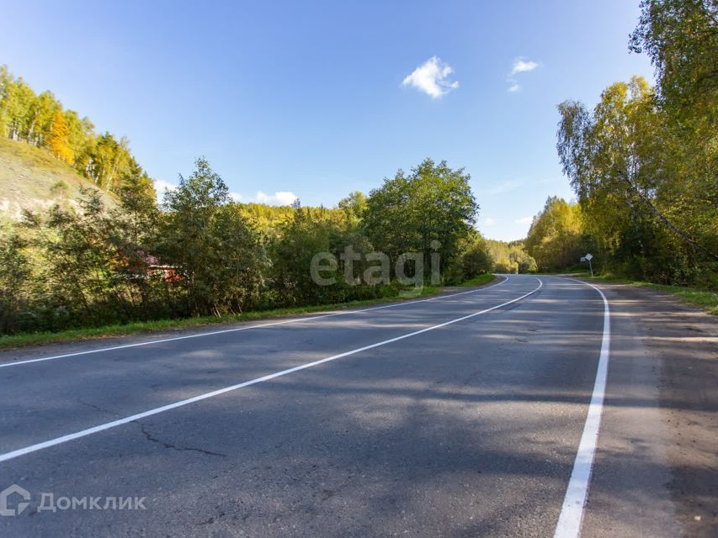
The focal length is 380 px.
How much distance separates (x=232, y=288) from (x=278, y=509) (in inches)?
519

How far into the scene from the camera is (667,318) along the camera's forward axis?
10.7m

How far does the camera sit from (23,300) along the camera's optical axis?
11.4m

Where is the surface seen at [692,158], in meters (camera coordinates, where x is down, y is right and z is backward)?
(-3.77, 11.37, -12.33)

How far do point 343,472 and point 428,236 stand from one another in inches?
1178

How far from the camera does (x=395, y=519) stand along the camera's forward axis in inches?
94.2

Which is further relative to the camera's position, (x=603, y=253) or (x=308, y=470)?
(x=603, y=253)

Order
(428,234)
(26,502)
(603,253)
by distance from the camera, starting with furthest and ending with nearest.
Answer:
(603,253) > (428,234) > (26,502)

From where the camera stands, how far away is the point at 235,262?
48.3ft

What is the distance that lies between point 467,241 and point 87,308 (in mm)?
33475

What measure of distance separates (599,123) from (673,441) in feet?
88.2

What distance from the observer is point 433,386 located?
5.08 metres

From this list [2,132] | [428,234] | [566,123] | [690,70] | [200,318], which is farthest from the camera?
[2,132]

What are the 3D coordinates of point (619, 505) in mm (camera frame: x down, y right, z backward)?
(1606, 1765, -2476)

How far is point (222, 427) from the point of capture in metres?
3.89

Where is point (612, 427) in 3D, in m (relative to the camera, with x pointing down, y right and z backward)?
(1.59, 2.55, -3.68)

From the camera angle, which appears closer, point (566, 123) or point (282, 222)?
point (282, 222)

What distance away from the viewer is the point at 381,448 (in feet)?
11.0

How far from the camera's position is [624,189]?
22.8m

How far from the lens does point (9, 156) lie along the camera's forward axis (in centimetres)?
6086

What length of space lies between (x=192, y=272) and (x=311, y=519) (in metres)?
13.3

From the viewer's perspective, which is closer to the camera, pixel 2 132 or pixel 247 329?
pixel 247 329

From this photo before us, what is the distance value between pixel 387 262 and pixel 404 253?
6310mm
